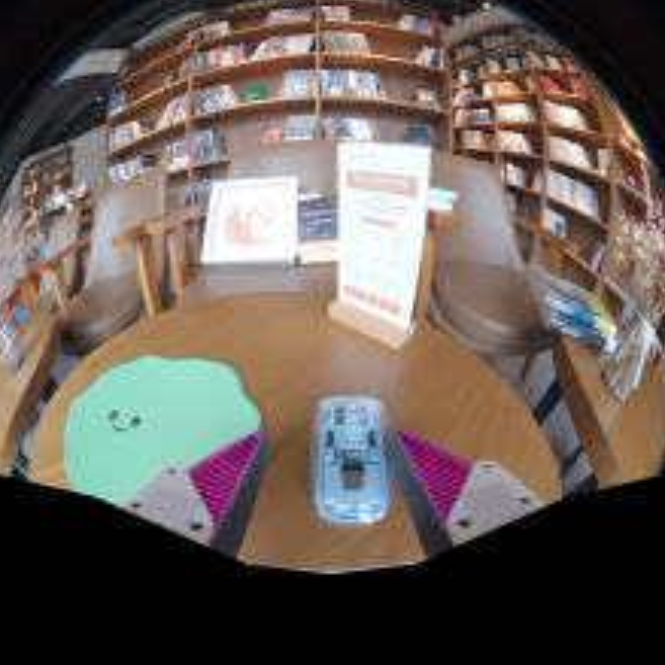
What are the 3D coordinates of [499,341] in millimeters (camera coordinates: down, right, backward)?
(21, 389, -531)

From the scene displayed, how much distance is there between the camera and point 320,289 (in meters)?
0.622

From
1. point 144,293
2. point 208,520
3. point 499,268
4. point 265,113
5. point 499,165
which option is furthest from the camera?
point 499,165

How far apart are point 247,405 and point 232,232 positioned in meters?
0.688

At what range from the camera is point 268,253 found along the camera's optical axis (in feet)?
2.516

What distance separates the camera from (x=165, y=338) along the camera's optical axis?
0.310 m

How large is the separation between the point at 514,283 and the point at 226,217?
38.08 inches

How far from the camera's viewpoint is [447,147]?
136.9 cm

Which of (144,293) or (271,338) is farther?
(144,293)

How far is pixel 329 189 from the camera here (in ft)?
2.655

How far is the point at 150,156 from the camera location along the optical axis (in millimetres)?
1301

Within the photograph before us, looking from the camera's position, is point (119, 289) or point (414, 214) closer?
point (414, 214)

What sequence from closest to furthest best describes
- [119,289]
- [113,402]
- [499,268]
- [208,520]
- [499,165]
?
[208,520], [113,402], [119,289], [499,268], [499,165]

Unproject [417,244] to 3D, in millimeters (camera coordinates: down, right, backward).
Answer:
(-86, 83, -241)

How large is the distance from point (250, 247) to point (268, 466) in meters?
0.711

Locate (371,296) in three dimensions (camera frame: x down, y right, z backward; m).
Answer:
(-0.043, 0.047, -0.311)

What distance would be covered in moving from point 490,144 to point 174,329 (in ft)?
11.573

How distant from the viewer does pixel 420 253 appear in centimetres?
24.6

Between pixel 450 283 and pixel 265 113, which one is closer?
pixel 450 283

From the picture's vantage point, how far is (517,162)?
1.816 m

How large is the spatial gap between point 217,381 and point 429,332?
0.260 metres

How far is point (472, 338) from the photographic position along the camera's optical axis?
57.7cm

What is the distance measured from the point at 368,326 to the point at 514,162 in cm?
308.7
